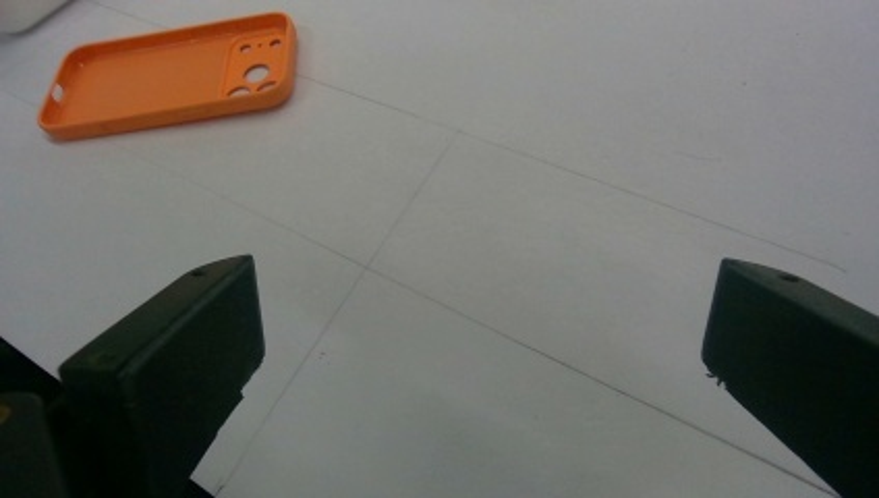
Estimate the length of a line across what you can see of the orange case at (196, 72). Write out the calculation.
Actual size ≈ 15.6 cm
Endpoints: (46, 99), (295, 56)
Apparent size = √((295 − 46)² + (99 − 56)²) = 253 px
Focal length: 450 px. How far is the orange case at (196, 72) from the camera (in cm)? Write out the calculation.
Depth = focal length × actual size / apparent size = 450 × 15.6 / 253 = 27.7 cm
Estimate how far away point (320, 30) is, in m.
0.297
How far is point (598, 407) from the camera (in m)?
0.175
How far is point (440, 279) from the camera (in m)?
0.207
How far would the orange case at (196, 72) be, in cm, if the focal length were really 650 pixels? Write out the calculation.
Depth = focal length × actual size / apparent size = 650 × 15.6 / 253 = 40.1 cm
